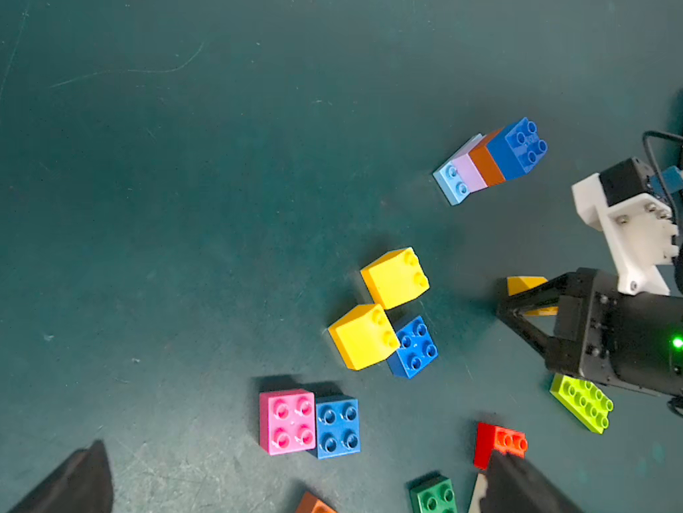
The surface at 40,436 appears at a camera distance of 22.9 cm.
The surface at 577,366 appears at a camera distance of 31.0 cm.
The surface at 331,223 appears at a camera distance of 32.7 cm.
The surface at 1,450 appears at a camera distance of 22.1 cm.
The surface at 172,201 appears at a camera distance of 27.4 cm.
